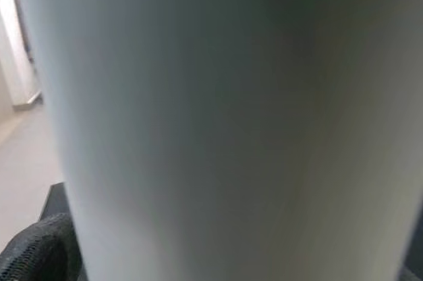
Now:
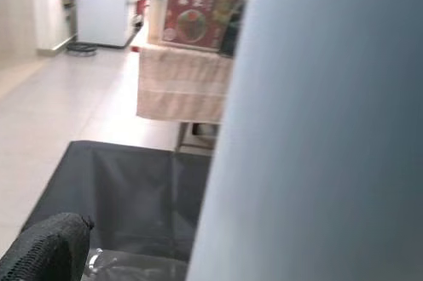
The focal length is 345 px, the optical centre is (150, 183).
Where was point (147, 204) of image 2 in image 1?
hidden
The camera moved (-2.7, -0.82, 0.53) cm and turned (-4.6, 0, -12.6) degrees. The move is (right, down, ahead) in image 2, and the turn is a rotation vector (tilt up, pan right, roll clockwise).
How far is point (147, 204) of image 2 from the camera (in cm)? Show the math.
Same point in image 1: hidden, so can't triangulate
Estimated depth ≈ 47.1 cm
